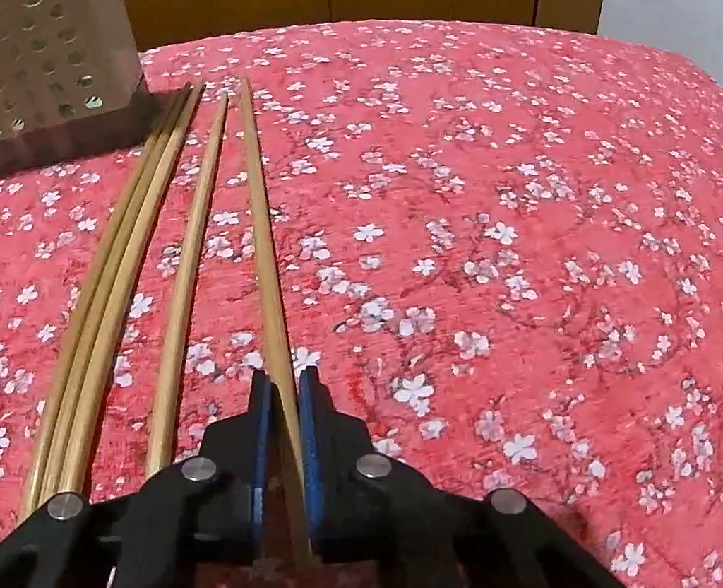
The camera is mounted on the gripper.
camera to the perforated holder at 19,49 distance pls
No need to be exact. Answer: 6 inches
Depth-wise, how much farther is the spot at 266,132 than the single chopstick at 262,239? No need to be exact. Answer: 2 inches
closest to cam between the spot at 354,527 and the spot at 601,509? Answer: the spot at 354,527
